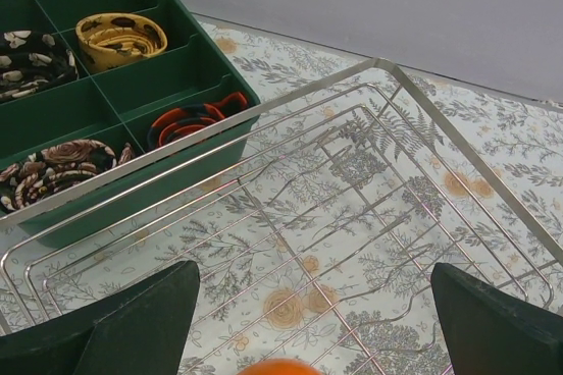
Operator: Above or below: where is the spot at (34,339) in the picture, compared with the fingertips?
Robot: Below
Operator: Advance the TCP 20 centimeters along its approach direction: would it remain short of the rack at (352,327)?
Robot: No
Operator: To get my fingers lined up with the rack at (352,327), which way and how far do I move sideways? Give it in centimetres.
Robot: Right 3.5 centimeters
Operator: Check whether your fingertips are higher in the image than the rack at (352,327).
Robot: Yes
